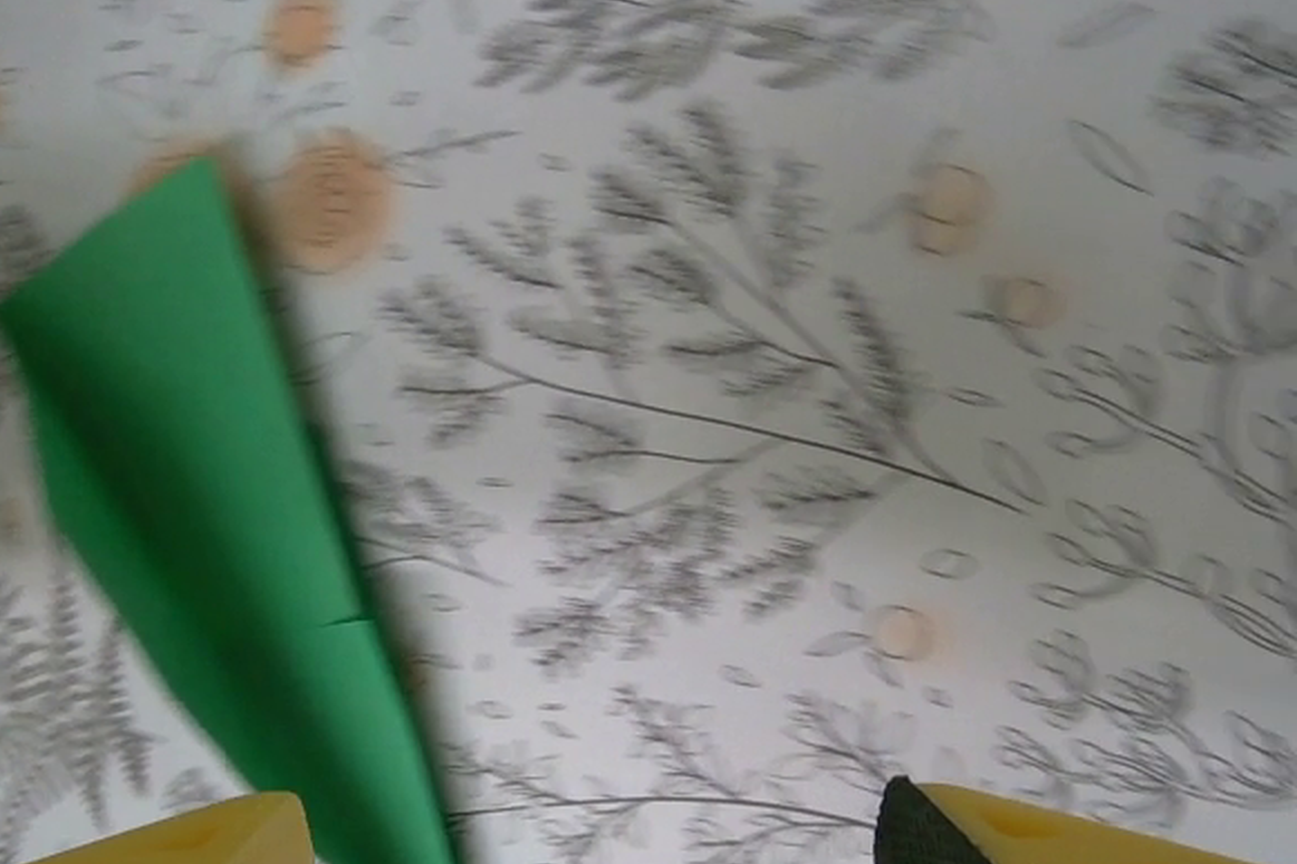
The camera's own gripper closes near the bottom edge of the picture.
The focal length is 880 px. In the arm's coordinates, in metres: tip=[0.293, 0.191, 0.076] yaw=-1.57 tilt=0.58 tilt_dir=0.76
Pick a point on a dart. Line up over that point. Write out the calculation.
Dart: pixel (206, 541)
Where the gripper would land: (746, 687)
Gap right in the image ≈ -0.115 m
Gap up in the image ≈ 0.024 m
Image right, in the arm's axes = (cos(yaw), sin(yaw)) = (cos(-1.57), sin(-1.57)) = (0.001, -1.000)
Image up, in the arm's axes = (-sin(yaw), cos(yaw)) = (1.000, 0.001)
Move = gap right × image right + gap up × image up = -0.115 × (0.001, -1.000) + 0.024 × (1.000, 0.001) = (0.024, 0.115) m
New position = tip + move = (0.293, 0.191) + (0.024, 0.115) = (0.317, 0.306) m
Distance to move = √(0.024² + 0.115²) = 0.117 m
Lined up before the move (within 0.02 m)? 0.117 ≥ 0.02, so no
